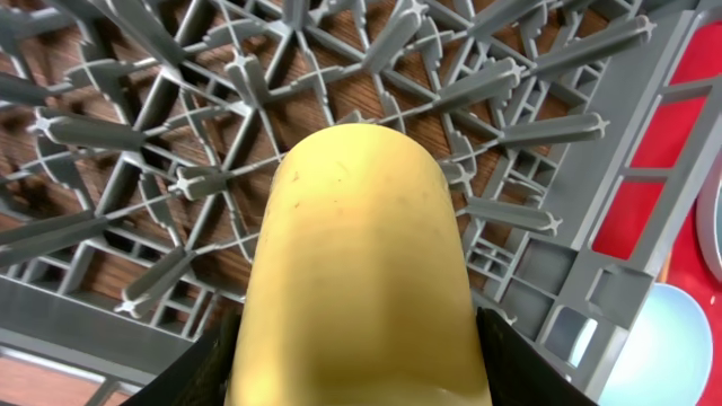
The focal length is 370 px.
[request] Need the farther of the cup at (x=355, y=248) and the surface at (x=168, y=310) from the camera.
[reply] The surface at (x=168, y=310) is further.
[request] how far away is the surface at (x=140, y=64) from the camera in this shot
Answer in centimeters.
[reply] I'd estimate 20.6 centimeters.
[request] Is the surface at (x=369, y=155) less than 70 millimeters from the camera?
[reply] nope
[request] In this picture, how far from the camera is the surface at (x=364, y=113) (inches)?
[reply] Its depth is about 9.5 inches.
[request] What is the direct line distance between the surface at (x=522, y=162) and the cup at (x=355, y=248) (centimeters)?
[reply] roughly 21.8 centimeters
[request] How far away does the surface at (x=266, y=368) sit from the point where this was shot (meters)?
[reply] About 0.071 meters from the camera.
